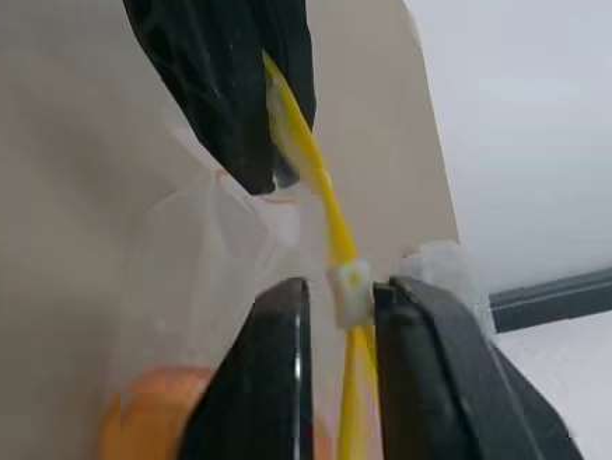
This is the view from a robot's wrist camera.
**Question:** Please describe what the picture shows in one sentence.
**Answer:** Two black grippers are handling a clear plastic bag with a yellow zip strip and a white slider, with an orange item visible at the lower left.

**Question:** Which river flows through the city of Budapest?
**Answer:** The Danube

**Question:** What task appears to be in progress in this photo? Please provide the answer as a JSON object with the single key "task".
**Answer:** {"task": "opening or closing a clear zip bag by its slider"}

**Question:** How far apart, point to point, are the spot at pixel (294, 349) and the white zip slider at (348, 292)? Roughly is fine.
**Answer:** approx. 26 mm

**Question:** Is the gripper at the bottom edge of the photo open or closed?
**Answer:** Mostly closed, around a small part

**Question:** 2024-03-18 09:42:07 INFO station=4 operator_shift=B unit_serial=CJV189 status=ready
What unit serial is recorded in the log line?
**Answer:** CJV189

